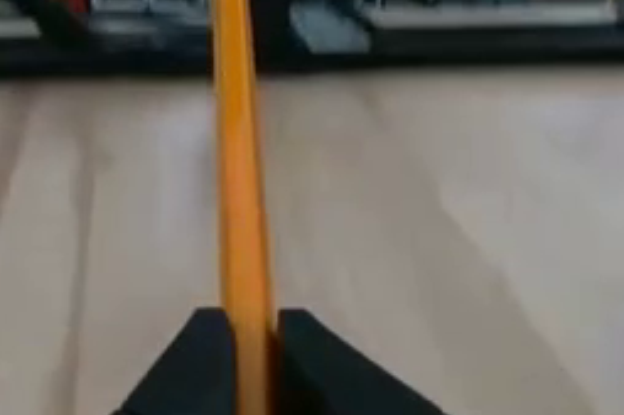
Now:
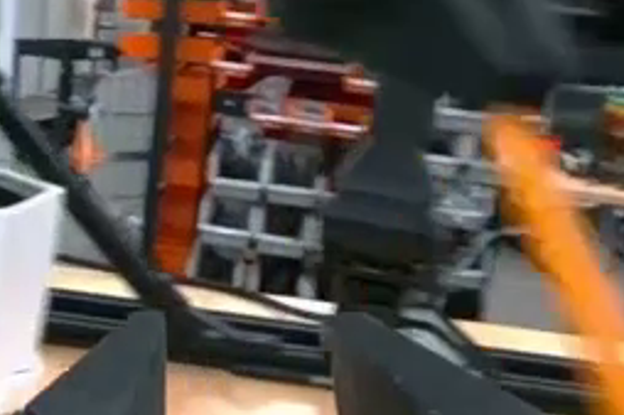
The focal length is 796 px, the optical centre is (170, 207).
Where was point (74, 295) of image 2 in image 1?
out of view
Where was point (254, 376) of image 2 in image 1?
[160, 79]
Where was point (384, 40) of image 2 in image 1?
moved
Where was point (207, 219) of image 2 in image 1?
out of view
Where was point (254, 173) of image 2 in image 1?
out of view
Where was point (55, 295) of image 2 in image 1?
out of view
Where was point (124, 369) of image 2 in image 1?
on the gripper
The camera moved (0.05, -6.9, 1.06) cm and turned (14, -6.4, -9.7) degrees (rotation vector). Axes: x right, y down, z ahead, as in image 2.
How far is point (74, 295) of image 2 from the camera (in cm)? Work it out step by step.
In image 1: out of view, so can't triangulate
Estimated depth ≈ 66.7 cm
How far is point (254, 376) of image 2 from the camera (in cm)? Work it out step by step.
In image 1: (160, 79)
Lens distortion: small
Corrected for the turn = (160, 79) rotated by (-14, 6.4, 9.7) degrees = (254, 282)
Disparity in y = 282 - 376 = -94 px
Pixels from centre = 282 - 207 = 75 px
Depth = (focal length × move down - pixels from centre × move ahead) / disparity = (796 × (-6.9) - 75 × 1.06) / (-94) = (-5492.4 - 79.5) / (-94) = -5571.9 / (-94) = 59.3 cm
